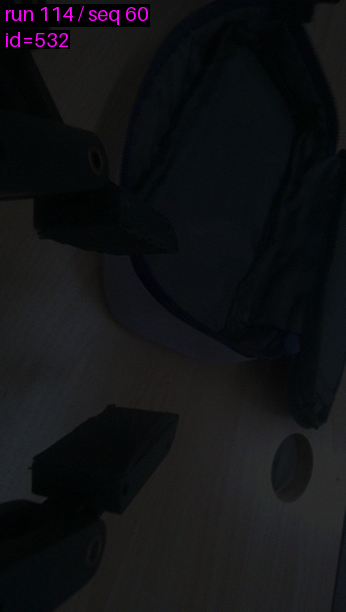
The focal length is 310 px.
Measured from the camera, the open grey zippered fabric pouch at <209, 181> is 7.7 in away.
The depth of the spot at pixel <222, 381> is 8.0 in.
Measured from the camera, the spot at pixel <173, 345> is 6.6 in away.
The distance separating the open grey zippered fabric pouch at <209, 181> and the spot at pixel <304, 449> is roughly 8.6 in.
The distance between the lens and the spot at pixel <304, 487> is 9.6 in.
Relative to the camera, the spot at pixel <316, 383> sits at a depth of 7.2 in.
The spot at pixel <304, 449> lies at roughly 9.9 in from the camera.
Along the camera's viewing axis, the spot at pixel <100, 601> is 6.1 in out.
